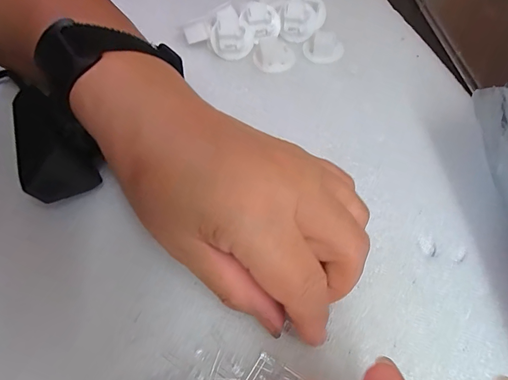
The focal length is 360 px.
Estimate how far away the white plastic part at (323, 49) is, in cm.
28.7
